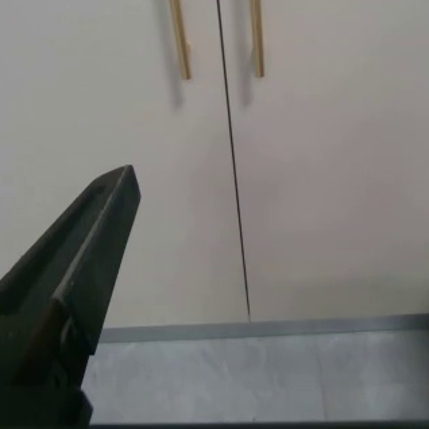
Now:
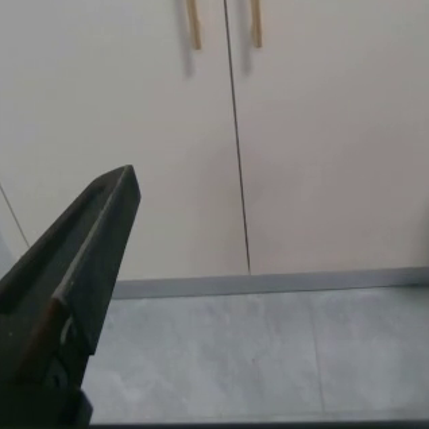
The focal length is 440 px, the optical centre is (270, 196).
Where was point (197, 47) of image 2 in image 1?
[187, 77]
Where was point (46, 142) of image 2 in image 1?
[12, 182]
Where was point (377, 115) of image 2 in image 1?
[398, 150]
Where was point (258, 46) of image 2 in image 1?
[260, 75]
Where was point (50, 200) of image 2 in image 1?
[21, 245]
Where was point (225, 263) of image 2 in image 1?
[223, 309]
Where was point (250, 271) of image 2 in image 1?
[249, 318]
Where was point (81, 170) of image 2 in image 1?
[55, 213]
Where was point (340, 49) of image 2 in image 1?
[358, 76]
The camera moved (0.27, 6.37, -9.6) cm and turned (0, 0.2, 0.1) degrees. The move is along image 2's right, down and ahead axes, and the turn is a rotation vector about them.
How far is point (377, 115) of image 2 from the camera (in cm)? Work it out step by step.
In image 1: (398, 150)
Lens distortion: small
Corrected for the turn = (398, 150) rotated by (0, -0.2, -0.1) degrees = (396, 150)
Disparity in y = 150 - 115 = 35 px
Pixels from centre = 150 - 196 = -46 px
Depth = (focal length * move down - pixels from centre * move ahead) / disparity = (440 * 6.37 - (-46) * (-9.6)) / 35 = (2802.8 - 441.6) / 35 = 2361.2 / 35 = 67.5 cm
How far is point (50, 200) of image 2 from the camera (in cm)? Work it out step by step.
In image 1: (21, 245)
Lens distortion: small
Corrected for the turn = (21, 245) rotated by (0, -0.2, -0.1) degrees = (19, 246)
Disparity in y = 246 - 200 = 46 px
Pixels from centre = 246 - 196 = 50 px
Depth = (focal length * move down - pixels from centre * move ahead) / disparity = (440 * 6.37 - 50 * (-9.6)) / 46 = (2802.8 - (-480)) / 46 = 3282.8 / 46 = 71.4 cm
